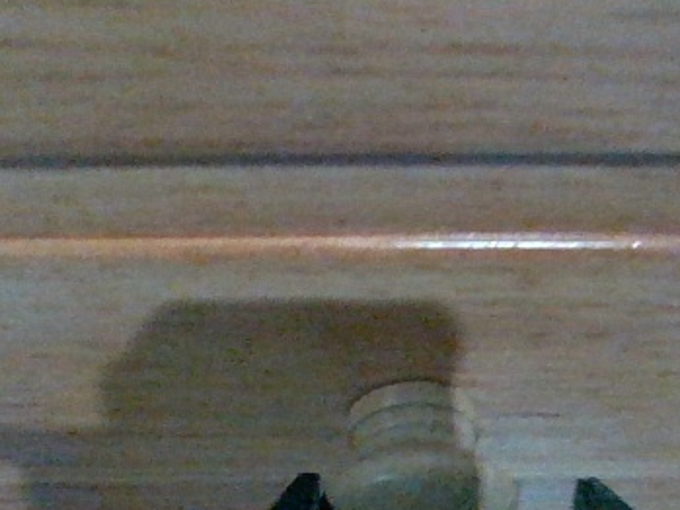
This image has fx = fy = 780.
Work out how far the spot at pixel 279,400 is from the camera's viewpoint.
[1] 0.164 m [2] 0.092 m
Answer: [2]
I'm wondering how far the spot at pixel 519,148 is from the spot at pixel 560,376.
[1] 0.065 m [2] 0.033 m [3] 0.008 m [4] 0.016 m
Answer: [2]
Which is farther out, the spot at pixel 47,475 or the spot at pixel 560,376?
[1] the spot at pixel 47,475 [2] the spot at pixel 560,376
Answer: [1]
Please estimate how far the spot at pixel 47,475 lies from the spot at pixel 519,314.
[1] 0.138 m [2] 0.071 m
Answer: [2]
